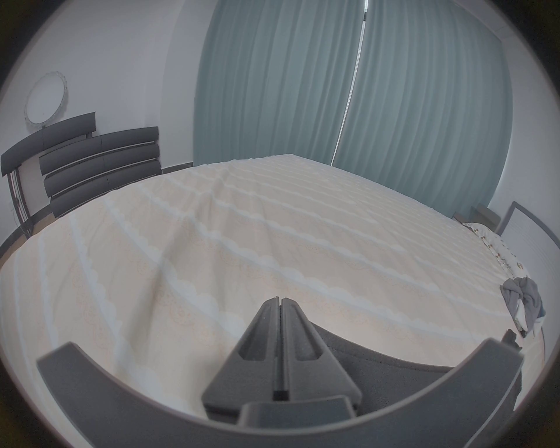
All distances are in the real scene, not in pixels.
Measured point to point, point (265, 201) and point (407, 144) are one hundred thirty centimetres apart.
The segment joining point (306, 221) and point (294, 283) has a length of thirteen centimetres.
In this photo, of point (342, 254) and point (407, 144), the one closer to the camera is point (342, 254).
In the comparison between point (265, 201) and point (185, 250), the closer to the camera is point (185, 250).
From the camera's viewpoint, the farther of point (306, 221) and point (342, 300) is point (306, 221).
